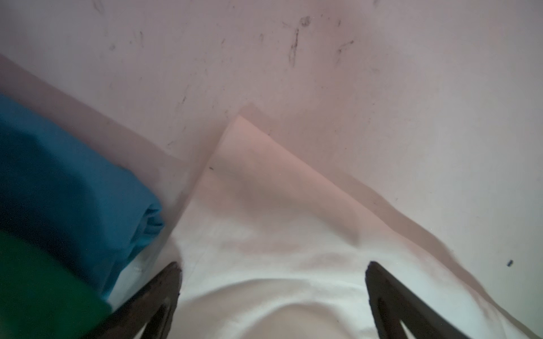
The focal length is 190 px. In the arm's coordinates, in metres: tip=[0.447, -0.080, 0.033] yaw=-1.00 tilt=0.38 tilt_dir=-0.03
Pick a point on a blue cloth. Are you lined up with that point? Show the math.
Blue cloth: pixel (78, 206)
Going straight down, the gripper lands at: (264, 254)
Offset right in the picture ≈ -0.074 m
Offset up in the picture ≈ 0.039 m
Picture right, in the arm's axes = (cos(yaw), sin(yaw)) = (cos(-1.00), sin(-1.00)) = (0.540, -0.841)
Picture up, in the arm's axes = (-sin(yaw), cos(yaw)) = (0.841, 0.540)
Move = offset right * picture right + offset up * picture up = -0.074 * (0.540, -0.841) + 0.039 * (0.841, 0.540) = (-0.007, 0.083) m
Goal = tip + move = (0.447, -0.080) + (-0.007, 0.083) = (0.440, 0.003) m
Distance to move = sqrt((-0.007)^2 + 0.083^2) = 0.083 m
Lined up (within 0.02 m)? 0.083 >= 0.02, so no
